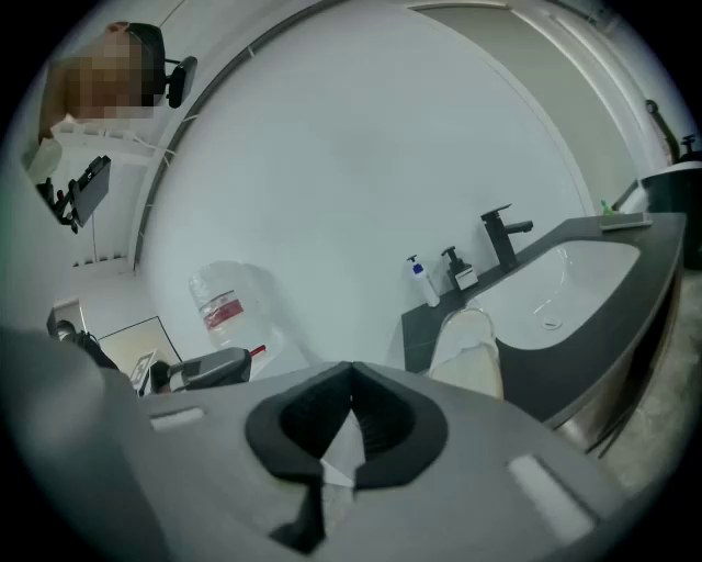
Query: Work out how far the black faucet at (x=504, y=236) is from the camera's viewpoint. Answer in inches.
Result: 14.9 in
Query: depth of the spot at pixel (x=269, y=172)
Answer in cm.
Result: 59.6 cm
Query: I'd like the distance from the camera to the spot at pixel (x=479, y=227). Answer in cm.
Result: 45.4 cm
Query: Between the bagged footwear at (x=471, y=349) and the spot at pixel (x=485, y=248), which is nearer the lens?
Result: the bagged footwear at (x=471, y=349)
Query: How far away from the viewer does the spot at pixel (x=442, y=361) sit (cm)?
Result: 21.9 cm
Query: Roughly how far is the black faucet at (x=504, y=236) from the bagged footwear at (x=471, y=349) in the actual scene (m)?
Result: 0.402 m
